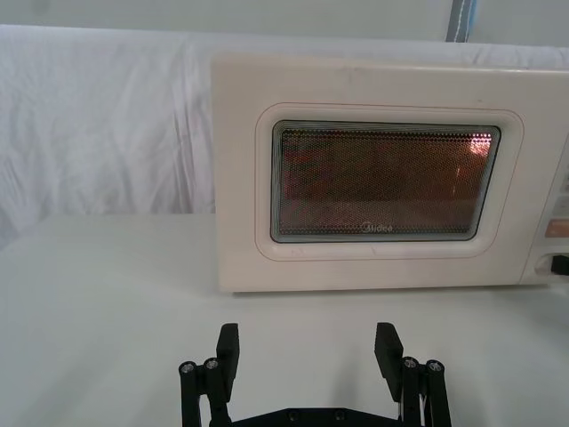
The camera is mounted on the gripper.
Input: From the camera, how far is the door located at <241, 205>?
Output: 34.3cm
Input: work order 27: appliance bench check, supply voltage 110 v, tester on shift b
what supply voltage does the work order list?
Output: the work order lists a supply voltage of 110 v.
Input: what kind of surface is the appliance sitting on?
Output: it's sitting on a smooth, plain white surface.
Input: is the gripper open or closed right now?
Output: it's open
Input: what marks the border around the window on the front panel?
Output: a thin reddish rounded outline
